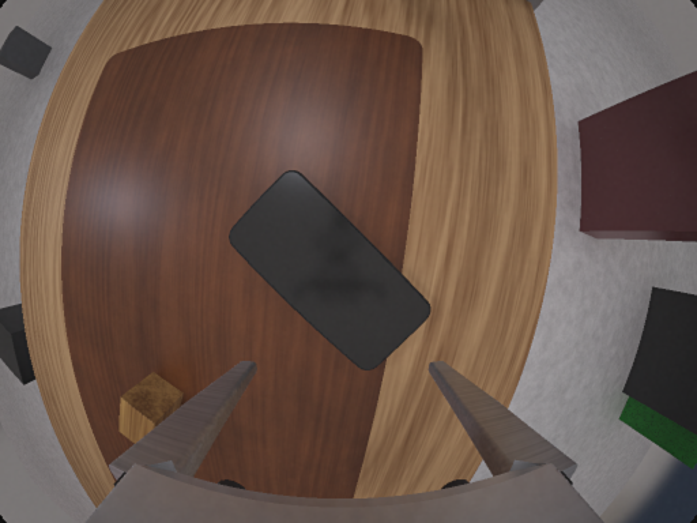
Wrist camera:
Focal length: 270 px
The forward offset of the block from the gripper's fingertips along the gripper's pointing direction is 4.1 centimetres.
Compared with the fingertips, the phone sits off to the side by 1.0 centimetres to the left.
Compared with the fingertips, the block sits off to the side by 16.5 centimetres to the left.
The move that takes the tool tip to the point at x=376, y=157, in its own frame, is 2.6 centimetres to the right, 12.1 centimetres up and 9.0 centimetres forward.
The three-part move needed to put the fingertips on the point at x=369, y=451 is 2.5 centimetres to the right, 14.3 centimetres down and 8.8 centimetres forward.
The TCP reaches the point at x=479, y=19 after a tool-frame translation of 15.0 centimetres to the right, 30.9 centimetres up and 9.5 centimetres forward.
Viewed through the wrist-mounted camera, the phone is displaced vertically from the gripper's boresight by 3.5 centimetres up.
